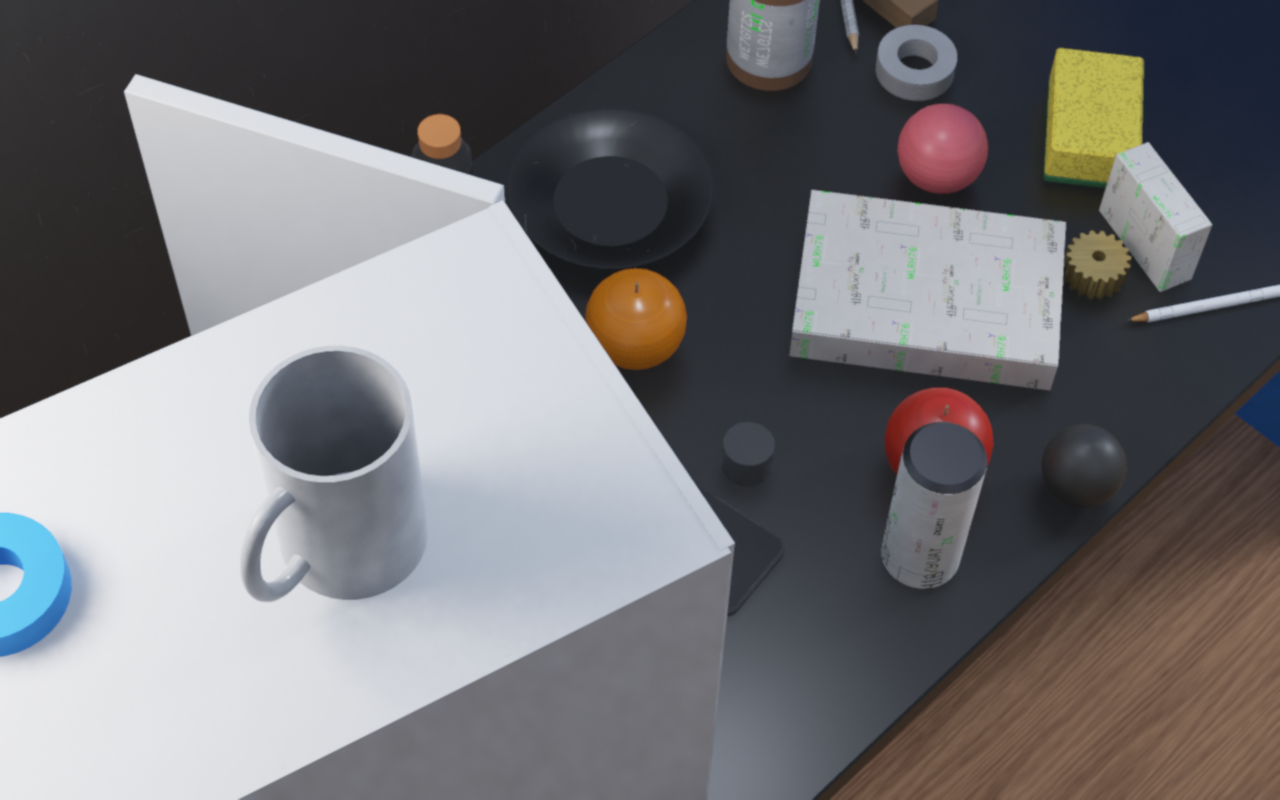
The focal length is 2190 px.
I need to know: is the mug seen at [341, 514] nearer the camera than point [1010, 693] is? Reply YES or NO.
YES
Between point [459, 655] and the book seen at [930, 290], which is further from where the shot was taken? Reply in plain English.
The book seen at [930, 290] is the farther one.
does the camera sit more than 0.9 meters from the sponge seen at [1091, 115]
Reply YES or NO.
YES
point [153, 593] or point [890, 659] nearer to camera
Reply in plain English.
Point [153, 593], by the look of it.
